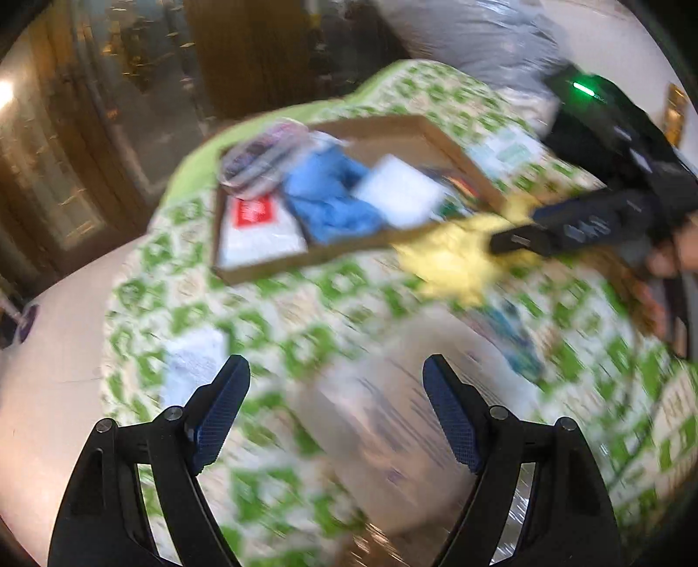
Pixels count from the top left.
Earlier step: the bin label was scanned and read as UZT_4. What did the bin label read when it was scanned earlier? The bin label read UZT_4.
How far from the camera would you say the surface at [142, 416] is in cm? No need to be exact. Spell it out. Eighteen centimetres.
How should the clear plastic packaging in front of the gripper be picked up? Pinch it gently by an edge or a loose fold, since it looks thin and could slip or crumple.
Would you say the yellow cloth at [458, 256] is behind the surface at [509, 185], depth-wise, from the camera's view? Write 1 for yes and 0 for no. 0
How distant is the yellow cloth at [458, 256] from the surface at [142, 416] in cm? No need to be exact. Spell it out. Thirty-one centimetres.
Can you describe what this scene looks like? A surface covered with a green and white patterned cloth holds an open cardboard box with assorted items inside, with plastic packaging and a crumpled yellow item lying nearby. Two dark gripper fingers reach in from the bottom of the view, and another black device with a green light is held at the right. The image is somewhat blurry, and there are brown doors with glass panels in the background.
